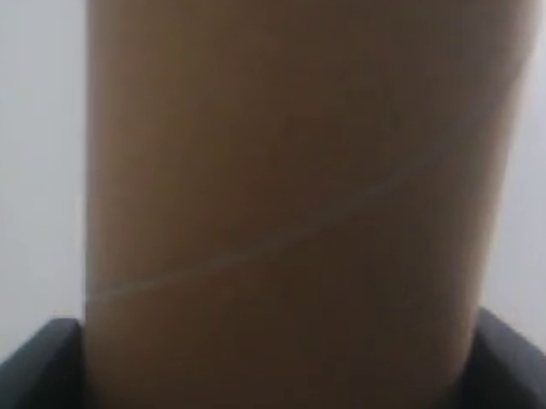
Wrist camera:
For pixel (x=178, y=57) versus pixel (x=28, y=0), closer to the camera is pixel (x=178, y=57).
Pixel (x=9, y=199) sits 40.5 cm from the camera.
The estimated depth of pixel (x=175, y=207) from the camera is 8.8 cm.
The depth of pixel (x=300, y=108) is 8.2 cm.
The estimated depth of pixel (x=320, y=4) from the camera is 7.9 cm.
From the lens, pixel (x=254, y=101) is about 8.2 cm away.
